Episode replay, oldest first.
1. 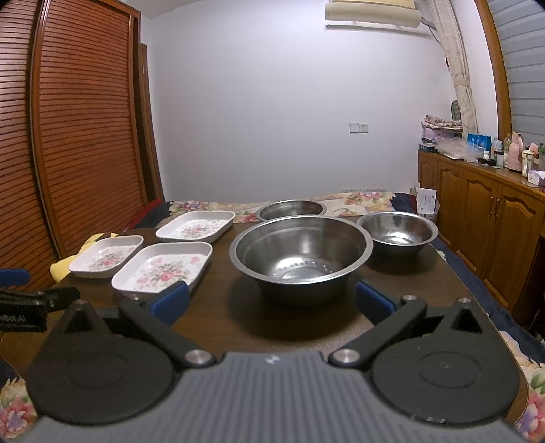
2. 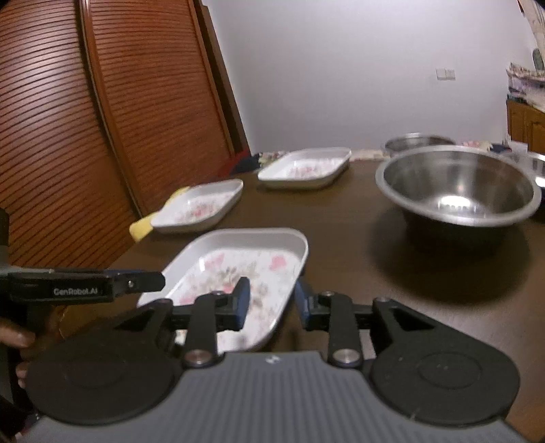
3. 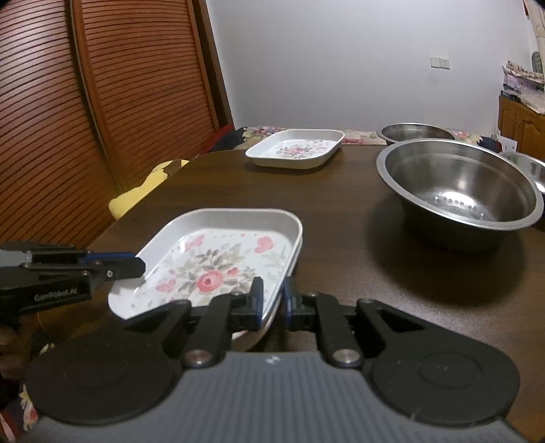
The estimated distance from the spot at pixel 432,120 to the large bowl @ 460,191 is 205.7 centimetres.
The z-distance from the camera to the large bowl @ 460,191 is 23.7 centimetres.
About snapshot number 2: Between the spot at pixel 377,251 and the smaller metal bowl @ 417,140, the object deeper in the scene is the smaller metal bowl @ 417,140.
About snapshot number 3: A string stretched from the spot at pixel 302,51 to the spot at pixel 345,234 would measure 216.6 centimetres.
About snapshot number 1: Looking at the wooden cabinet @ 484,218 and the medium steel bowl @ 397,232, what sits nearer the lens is the medium steel bowl.
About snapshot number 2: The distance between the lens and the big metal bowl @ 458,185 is 24.5 centimetres.
